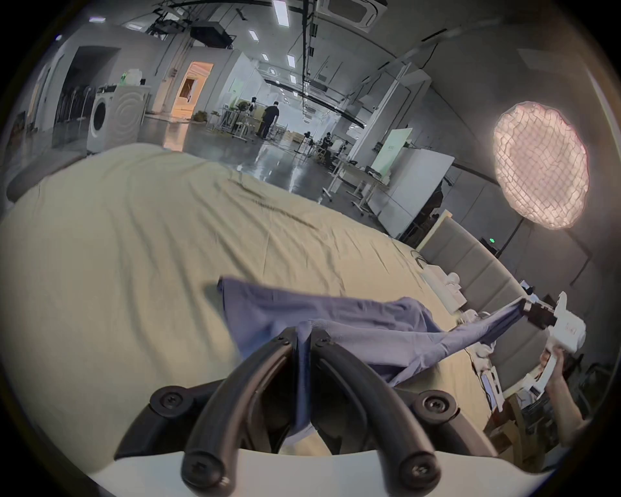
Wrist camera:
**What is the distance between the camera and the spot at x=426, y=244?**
Approximately 117.1 cm

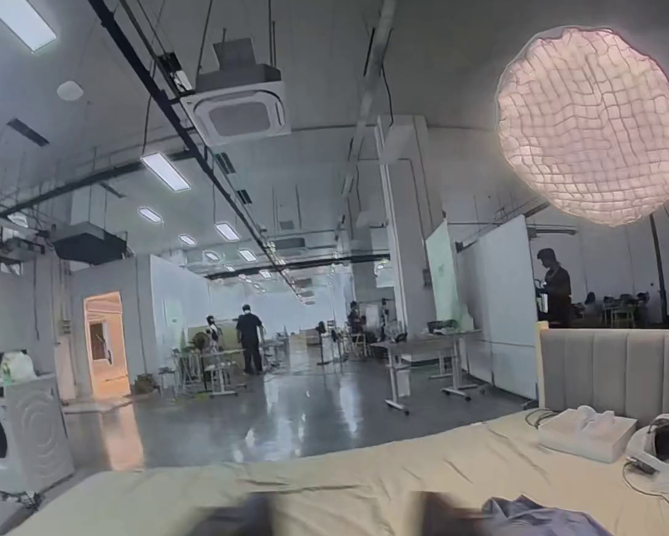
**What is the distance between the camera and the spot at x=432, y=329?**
Approximately 406.8 cm

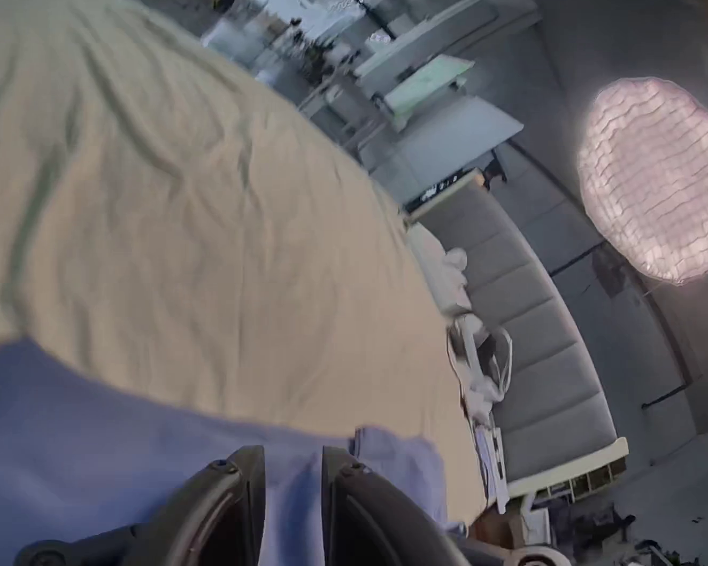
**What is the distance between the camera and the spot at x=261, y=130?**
Approximately 50.3 cm

